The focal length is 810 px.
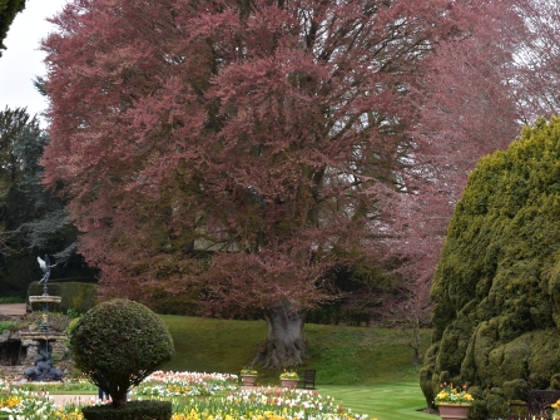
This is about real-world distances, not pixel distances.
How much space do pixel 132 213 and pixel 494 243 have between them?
14960 millimetres

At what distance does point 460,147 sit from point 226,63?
9.66 m

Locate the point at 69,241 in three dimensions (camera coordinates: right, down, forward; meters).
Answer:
(-10.31, 1.53, 39.87)

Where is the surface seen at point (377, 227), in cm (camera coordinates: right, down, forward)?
(322, 58, 2678)

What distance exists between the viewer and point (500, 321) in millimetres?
14312

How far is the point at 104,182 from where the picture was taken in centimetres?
2799

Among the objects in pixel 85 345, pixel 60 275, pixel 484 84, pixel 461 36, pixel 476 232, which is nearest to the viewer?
pixel 85 345

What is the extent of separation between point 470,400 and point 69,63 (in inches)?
778

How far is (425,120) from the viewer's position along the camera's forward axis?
2281 cm

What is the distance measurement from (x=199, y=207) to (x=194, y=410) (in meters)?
14.1

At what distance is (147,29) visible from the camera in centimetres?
2739

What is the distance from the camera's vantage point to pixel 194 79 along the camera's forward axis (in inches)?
1060

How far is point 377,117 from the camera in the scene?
89.5 feet

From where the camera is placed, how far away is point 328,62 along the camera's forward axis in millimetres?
26030

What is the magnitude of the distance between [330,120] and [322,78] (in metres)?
1.72

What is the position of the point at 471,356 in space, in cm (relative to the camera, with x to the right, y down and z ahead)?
(350, 268, 1481)

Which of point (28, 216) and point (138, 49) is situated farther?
point (28, 216)

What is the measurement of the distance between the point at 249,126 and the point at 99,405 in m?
17.7

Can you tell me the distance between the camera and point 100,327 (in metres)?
7.30

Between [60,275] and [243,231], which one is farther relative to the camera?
[60,275]

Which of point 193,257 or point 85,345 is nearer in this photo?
point 85,345

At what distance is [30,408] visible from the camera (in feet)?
43.7

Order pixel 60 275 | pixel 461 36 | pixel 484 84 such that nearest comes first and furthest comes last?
1. pixel 484 84
2. pixel 461 36
3. pixel 60 275
